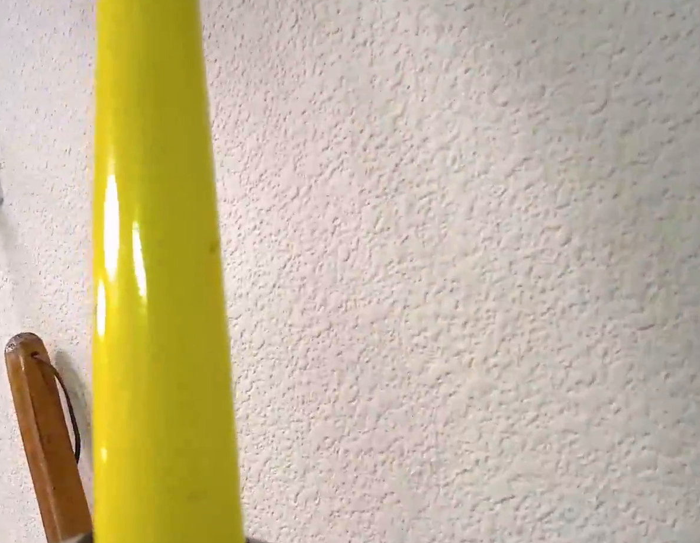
how far away is the yellow pole at 161,211 from the camera in this shot
Answer in cm. 10.3 centimeters
I want to know how far the point at 458,508 is from the camera. Answer in cm. 20.1 centimeters
depth of the point at 316,533
Answer in cm. 24.0 centimeters
